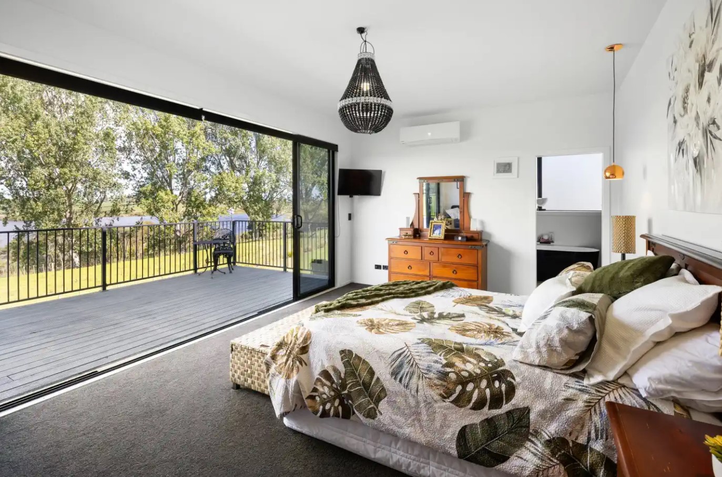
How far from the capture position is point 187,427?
2043mm

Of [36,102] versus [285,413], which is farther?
[36,102]

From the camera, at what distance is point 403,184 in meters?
5.33

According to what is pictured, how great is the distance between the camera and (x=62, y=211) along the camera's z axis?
568 cm

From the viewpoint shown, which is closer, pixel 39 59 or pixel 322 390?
pixel 322 390

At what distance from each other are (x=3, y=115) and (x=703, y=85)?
7496 mm

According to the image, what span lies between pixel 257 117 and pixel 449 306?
2918 mm

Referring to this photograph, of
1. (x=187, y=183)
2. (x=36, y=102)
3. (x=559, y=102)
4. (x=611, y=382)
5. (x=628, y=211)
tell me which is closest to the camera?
(x=611, y=382)

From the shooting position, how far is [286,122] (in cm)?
434

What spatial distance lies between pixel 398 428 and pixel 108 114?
274 inches

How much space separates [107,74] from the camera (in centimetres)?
261

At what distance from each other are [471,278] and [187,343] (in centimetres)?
327

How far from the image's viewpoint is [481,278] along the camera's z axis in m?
4.48

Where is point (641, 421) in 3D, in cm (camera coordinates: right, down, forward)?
(81, 53, 101)

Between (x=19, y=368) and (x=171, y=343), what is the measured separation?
3.43 feet

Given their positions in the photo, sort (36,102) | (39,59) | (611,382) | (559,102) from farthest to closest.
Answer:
(36,102) > (559,102) > (39,59) > (611,382)

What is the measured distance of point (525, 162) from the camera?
4531 millimetres

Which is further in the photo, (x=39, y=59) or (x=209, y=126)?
(x=209, y=126)

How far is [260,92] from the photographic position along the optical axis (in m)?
3.96

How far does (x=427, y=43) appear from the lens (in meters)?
2.87

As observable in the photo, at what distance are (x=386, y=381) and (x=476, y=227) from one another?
142 inches

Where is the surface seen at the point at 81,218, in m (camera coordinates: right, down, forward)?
(-4.67, -0.34, 5.90)

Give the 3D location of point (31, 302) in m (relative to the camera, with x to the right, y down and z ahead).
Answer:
(-4.21, 0.82, 4.52)
